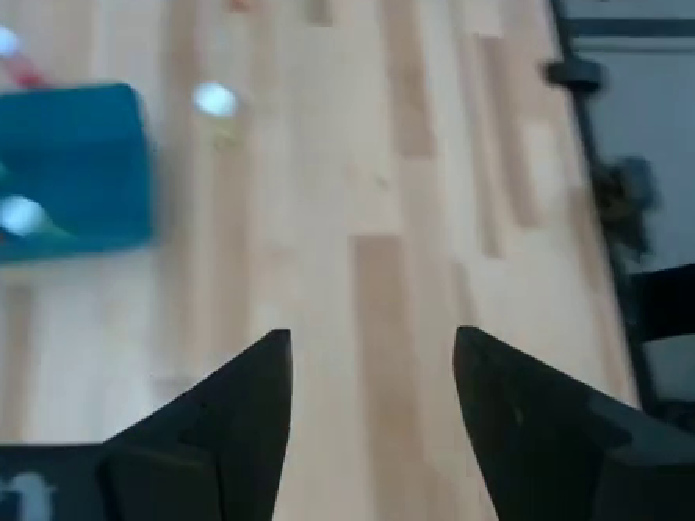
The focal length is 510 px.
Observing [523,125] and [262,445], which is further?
[523,125]

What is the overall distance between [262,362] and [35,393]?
397 millimetres

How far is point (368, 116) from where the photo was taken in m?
0.50

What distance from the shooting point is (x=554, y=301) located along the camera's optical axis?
47.0 cm

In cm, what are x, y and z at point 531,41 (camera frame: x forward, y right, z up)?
(55.3, 19.9, 23.8)

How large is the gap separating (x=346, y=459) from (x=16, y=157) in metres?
0.40

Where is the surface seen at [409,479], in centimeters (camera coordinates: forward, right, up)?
(41.0, 5.0, -17.8)

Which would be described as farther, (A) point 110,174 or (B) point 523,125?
(B) point 523,125

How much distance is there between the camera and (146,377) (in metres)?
0.41

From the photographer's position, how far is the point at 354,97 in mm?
507

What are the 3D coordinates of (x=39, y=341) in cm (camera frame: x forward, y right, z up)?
(40.6, -25.3, -6.7)

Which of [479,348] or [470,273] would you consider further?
[470,273]

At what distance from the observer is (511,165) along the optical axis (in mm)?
506

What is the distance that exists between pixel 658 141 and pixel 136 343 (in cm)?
163.8

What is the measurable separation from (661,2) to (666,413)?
1.80m

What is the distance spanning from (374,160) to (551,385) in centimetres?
42.9

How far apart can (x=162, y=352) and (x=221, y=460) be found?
0.38 m

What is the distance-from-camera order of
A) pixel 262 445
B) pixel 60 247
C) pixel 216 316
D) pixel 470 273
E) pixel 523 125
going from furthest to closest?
1. pixel 523 125
2. pixel 470 273
3. pixel 216 316
4. pixel 60 247
5. pixel 262 445

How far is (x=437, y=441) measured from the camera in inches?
16.59

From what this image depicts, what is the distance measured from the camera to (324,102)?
0.50 meters

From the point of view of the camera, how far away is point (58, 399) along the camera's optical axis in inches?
15.56

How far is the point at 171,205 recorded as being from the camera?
453 mm

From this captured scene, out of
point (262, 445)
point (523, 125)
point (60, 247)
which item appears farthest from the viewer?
point (523, 125)
